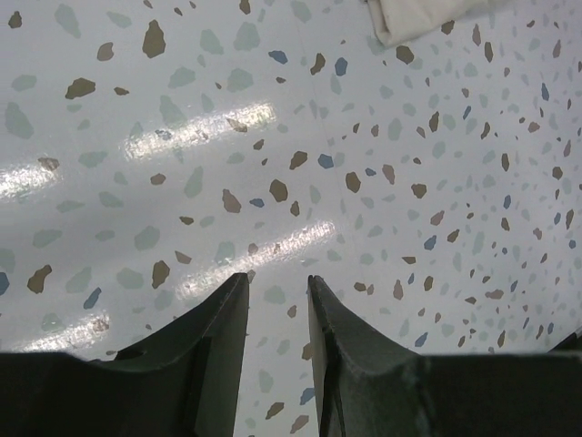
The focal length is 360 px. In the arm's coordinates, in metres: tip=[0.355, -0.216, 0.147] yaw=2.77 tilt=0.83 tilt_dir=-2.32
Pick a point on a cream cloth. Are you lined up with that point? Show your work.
Cream cloth: at (401, 20)
Where the gripper would land if lowered vertically: (217, 239)
Offset right in the image ≈ 0.168 m
Offset up in the image ≈ 0.194 m
Image right, in the arm's axes = (cos(yaw), sin(yaw)) = (cos(2.77), sin(2.77)) = (-0.932, 0.363)
Image up, in the arm's axes = (-sin(yaw), cos(yaw)) = (-0.363, -0.932)
Move = offset right × image right + offset up × image up = 0.168 × (-0.932, 0.363) + 0.194 × (-0.363, -0.932) = (-0.227, -0.120) m
Target = tip + move = (0.355, -0.216) + (-0.227, -0.120) = (0.128, -0.336) m
Length of the move = √((-0.227)² + (-0.120)²) = 0.257 m
Lined up (within 0.02 m)? 0.257 ≥ 0.02, so no
